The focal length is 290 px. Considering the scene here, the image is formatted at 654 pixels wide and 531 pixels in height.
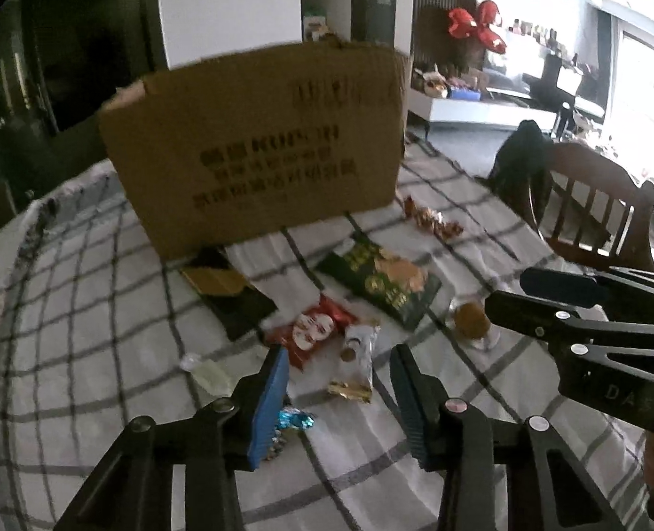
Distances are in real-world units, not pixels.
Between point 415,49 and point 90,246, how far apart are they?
252.8 centimetres

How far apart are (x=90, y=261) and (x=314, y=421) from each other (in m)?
0.30

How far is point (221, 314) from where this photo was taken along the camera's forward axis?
7.51 inches

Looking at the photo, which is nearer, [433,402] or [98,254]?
[433,402]

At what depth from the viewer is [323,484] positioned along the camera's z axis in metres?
0.12

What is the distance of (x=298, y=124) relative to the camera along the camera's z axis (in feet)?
0.61

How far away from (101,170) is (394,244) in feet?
1.86

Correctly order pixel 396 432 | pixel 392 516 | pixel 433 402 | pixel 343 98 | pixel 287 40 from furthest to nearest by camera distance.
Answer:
pixel 287 40, pixel 343 98, pixel 396 432, pixel 392 516, pixel 433 402

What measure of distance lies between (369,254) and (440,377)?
0.344ft

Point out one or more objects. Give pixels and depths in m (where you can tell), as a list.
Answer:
- cardboard box (258,147): 0.190 m
- green chip bag (380,281): 0.203 m
- small white packet (359,349): 0.170 m
- clear-wrapped brown bun (472,323)
- wooden chair (596,203)
- red packet (317,330): 0.171 m

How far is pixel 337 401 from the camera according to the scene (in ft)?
0.51

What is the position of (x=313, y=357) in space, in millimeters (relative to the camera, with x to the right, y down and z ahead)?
(-9, 58, 175)

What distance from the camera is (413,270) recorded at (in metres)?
0.21

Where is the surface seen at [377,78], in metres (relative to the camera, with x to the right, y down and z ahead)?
(0.035, -0.134, 0.174)

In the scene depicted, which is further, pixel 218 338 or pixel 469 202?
pixel 469 202

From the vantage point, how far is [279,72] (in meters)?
0.15

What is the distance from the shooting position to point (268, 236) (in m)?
0.25

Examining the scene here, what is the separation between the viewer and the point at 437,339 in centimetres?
18.1
